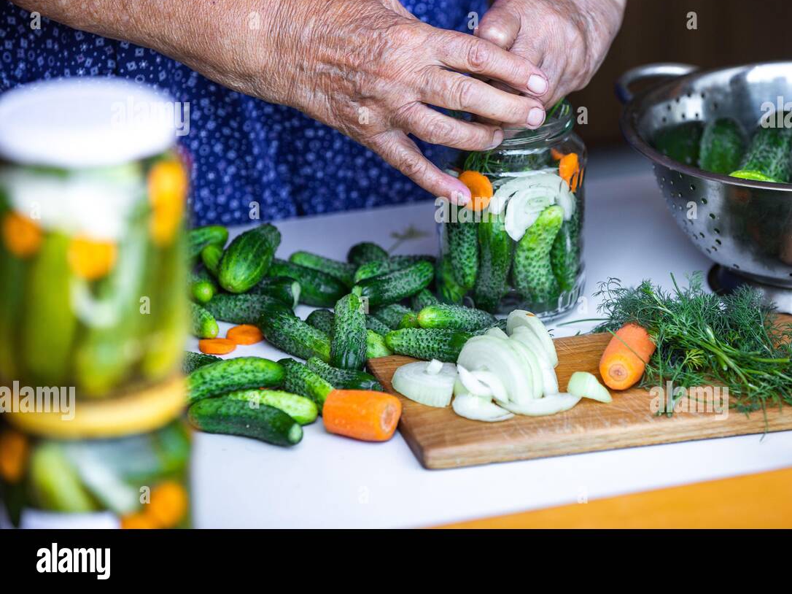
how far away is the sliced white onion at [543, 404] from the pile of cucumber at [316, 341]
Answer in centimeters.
22.5 cm
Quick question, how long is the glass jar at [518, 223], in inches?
7.7 in
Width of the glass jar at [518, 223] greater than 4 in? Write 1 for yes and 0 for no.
1
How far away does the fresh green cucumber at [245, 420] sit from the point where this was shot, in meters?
1.295 m
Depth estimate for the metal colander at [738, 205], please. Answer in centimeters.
142.6 cm
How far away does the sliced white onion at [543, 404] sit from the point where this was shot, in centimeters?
130.6 cm
